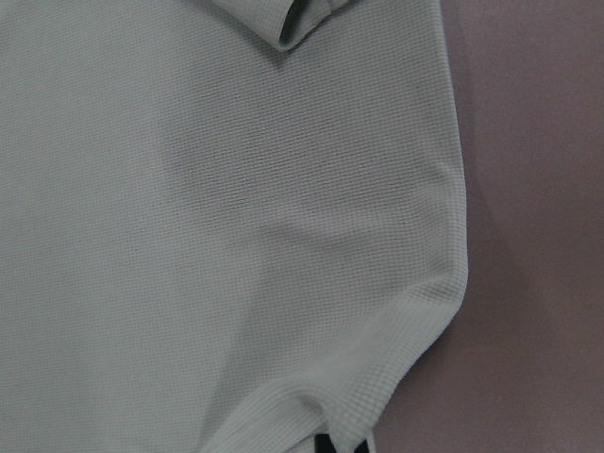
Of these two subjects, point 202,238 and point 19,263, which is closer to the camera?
point 202,238

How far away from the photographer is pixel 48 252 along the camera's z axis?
0.882 ft

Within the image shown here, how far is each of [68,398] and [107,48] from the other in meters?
0.212

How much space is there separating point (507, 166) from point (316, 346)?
0.131 m

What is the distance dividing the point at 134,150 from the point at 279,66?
97mm

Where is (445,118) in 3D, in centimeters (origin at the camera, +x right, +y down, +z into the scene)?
(7.0, -5.2, 21.4)

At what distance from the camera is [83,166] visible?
0.864 ft

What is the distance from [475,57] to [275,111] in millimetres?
105

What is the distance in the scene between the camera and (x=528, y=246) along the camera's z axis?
0.688 ft

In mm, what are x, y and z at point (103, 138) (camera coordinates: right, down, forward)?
(-119, -52, 260)

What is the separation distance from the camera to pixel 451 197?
211 millimetres

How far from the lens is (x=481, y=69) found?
215mm

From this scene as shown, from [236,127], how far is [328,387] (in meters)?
0.143

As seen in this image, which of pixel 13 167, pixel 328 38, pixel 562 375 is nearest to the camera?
pixel 562 375

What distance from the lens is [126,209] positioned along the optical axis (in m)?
0.256

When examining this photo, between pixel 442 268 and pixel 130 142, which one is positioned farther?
pixel 130 142

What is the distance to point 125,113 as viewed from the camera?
0.256 m

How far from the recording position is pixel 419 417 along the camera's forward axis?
221mm

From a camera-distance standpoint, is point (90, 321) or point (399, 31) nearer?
point (399, 31)

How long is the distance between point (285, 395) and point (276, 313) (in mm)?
45

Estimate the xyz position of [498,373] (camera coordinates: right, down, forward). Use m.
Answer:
(0.095, 0.072, 0.212)

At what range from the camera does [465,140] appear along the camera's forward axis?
0.218 metres

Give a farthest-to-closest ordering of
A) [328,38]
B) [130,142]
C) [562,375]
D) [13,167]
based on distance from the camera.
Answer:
[13,167] > [130,142] > [328,38] > [562,375]
